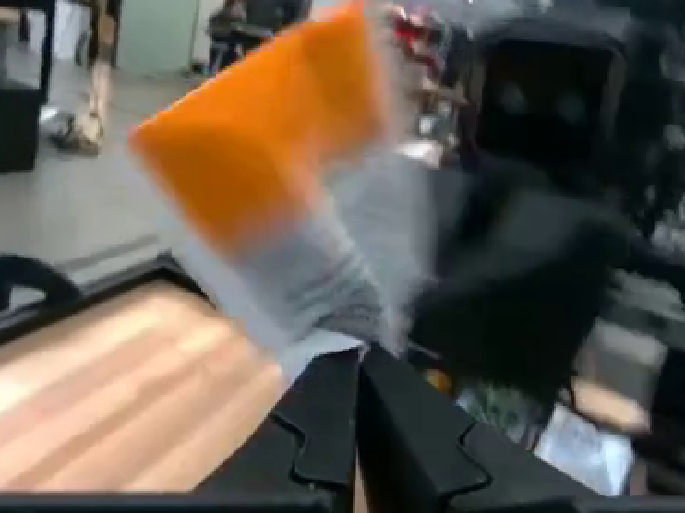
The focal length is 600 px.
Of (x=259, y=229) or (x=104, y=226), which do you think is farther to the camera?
(x=104, y=226)

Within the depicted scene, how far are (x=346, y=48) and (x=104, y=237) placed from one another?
3.087 metres

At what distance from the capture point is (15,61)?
154.75 inches

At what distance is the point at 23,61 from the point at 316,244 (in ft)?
15.289

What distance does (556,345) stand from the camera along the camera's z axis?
170mm

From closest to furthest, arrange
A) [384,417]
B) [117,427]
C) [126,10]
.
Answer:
[384,417]
[117,427]
[126,10]

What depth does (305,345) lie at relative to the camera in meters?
0.107

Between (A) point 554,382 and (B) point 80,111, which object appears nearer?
(A) point 554,382

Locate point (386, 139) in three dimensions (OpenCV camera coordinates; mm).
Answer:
(8, -22, 114)

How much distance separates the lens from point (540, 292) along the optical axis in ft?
0.541

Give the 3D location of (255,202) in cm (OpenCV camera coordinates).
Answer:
(-1.4, -0.9, 9.7)

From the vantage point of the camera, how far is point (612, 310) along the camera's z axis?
179 millimetres

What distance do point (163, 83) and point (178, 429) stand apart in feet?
18.403

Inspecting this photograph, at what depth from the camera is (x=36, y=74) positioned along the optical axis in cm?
395.8

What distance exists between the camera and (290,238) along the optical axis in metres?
0.100

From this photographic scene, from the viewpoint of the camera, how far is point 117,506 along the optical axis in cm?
3.3

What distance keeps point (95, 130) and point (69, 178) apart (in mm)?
660

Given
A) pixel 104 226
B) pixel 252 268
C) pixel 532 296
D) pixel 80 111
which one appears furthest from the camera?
pixel 80 111

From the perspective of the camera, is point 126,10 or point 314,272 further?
point 126,10

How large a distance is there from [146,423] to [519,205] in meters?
0.374

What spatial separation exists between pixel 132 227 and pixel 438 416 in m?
3.280

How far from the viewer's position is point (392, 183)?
0.115 meters

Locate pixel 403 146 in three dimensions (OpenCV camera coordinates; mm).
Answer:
(12, -21, 117)
